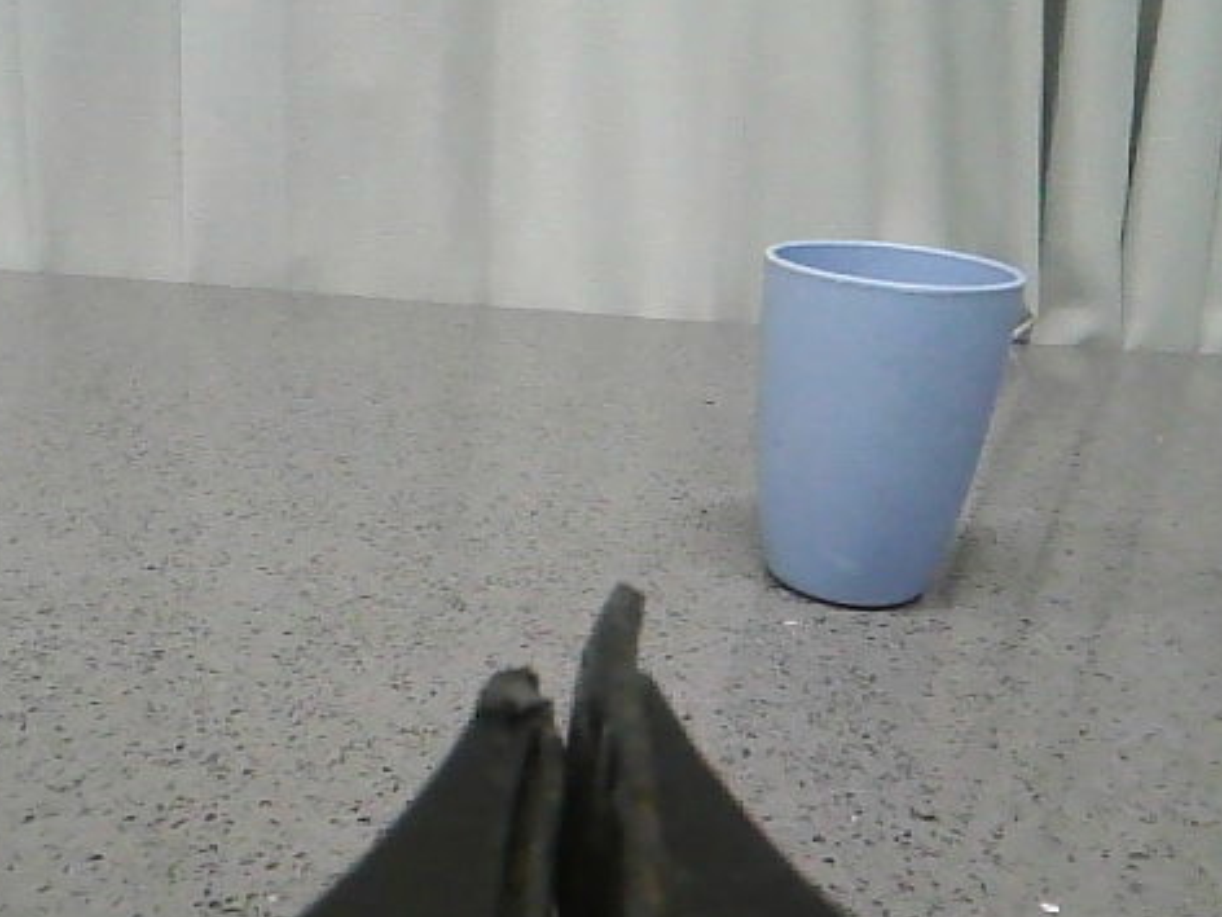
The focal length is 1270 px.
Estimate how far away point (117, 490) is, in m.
0.455
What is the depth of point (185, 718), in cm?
31.3
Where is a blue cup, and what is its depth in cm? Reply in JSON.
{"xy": [884, 338], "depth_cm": 36.0}
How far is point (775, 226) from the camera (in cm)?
77.7
